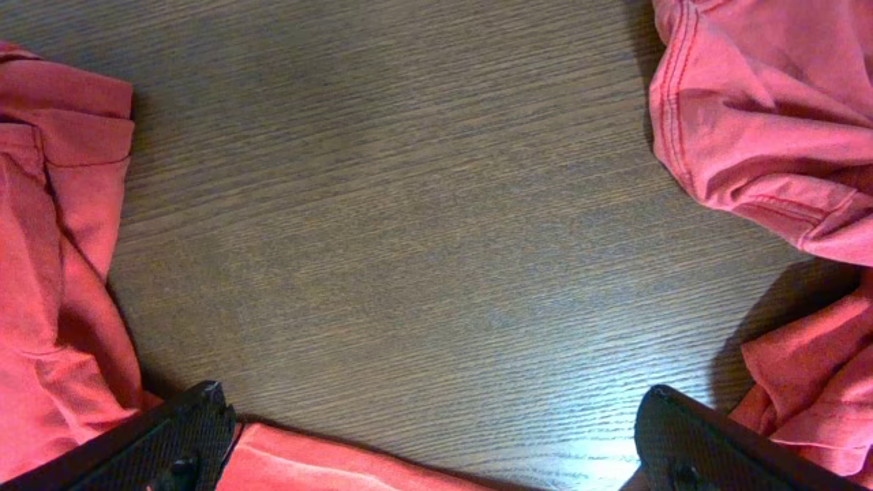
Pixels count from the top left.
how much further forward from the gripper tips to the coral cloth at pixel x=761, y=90 Roughly 13.4 cm
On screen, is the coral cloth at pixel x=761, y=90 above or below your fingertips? Above
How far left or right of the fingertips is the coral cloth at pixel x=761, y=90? Right by 14.5 cm
